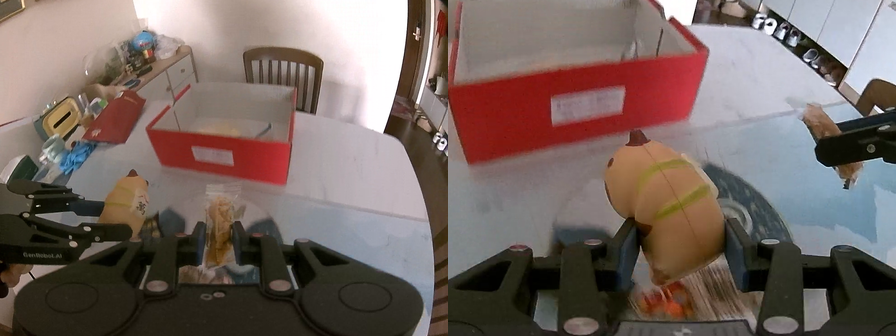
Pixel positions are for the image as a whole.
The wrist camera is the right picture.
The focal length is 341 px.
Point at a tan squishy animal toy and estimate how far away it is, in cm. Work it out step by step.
Location: (667, 201)
Edges: (629, 220), (707, 177)
Apparent size = √((707 − 629)² + (220 − 177)²) = 89 px
Actual size ≈ 3.9 cm
Distance from the camera = focal length × actual size / apparent size = 341 × 3.9 / 89 = 14.9 cm
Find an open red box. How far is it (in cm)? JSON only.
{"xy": [576, 96], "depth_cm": 32.7}
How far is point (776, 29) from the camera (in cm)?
260.2
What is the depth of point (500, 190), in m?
0.31
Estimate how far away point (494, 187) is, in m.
0.31
